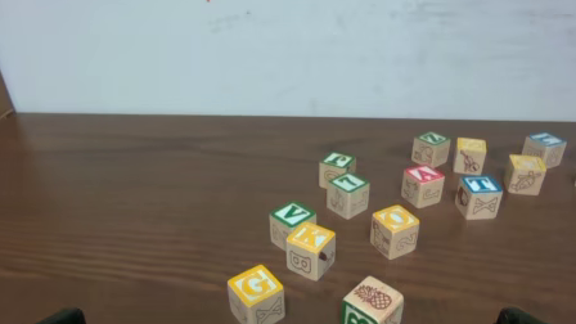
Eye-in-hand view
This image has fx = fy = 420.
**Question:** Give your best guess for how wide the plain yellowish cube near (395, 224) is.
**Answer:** About 38 millimetres.

